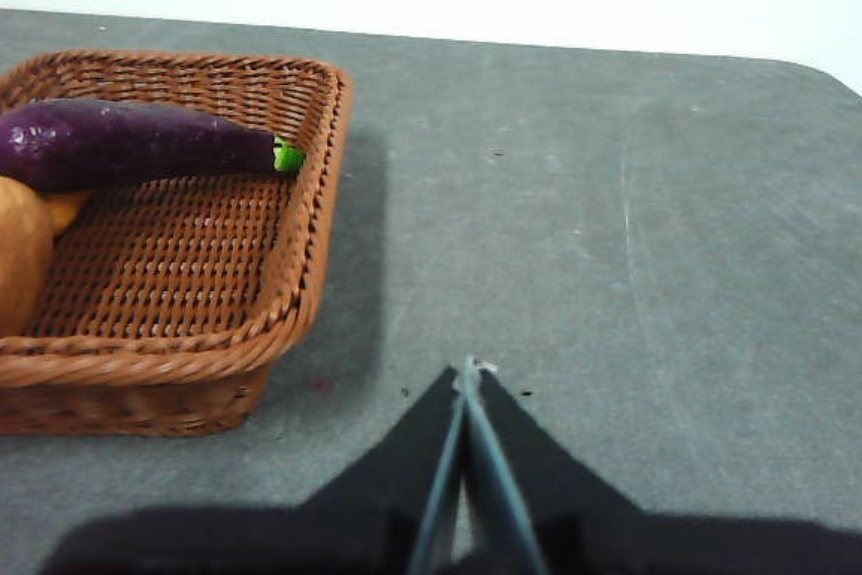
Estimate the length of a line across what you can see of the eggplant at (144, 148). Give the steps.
Real size ≈ 3.7 cm
Edge pixels: (144, 103), (144, 181)
Size in the image = 181 - 103 = 78 px
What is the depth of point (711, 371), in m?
0.317
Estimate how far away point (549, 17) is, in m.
0.707
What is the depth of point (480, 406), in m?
0.107
